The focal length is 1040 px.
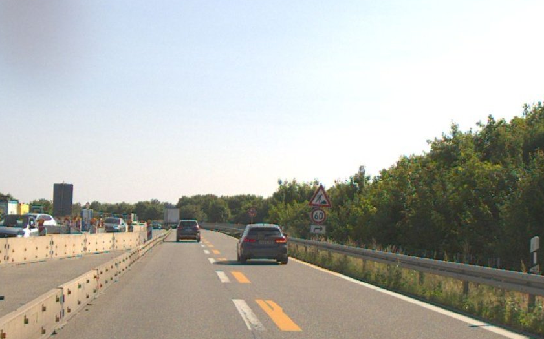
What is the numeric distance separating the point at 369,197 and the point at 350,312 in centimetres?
4088

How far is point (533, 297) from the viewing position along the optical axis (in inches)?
680

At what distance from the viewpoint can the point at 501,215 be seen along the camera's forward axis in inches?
1175

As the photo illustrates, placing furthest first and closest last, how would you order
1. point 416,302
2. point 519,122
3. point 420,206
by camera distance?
point 420,206 > point 519,122 > point 416,302

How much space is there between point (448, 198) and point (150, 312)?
874 inches

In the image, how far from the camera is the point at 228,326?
14865mm

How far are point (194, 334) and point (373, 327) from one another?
114 inches

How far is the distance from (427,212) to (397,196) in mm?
8708

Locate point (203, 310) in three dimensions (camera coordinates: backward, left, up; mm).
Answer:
(-17681, 1171, -2292)

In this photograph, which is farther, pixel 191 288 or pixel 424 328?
pixel 191 288

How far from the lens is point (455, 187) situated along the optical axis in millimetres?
38296

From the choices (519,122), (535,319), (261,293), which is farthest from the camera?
(519,122)

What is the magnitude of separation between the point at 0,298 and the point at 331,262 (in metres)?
19.7

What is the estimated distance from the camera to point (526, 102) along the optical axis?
44.2 meters

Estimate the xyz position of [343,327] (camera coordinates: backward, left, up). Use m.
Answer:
(-15.18, -1.04, -2.19)

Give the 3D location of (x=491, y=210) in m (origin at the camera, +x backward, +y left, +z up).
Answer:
(-30.87, -6.40, -1.17)

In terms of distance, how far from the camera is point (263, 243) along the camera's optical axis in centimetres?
3769

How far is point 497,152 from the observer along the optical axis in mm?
38771

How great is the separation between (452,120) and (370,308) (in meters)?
25.7

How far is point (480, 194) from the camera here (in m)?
33.6

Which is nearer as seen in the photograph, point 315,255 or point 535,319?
point 535,319

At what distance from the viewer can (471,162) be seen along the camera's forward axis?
35.6 meters

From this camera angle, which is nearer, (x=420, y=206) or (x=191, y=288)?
(x=191, y=288)
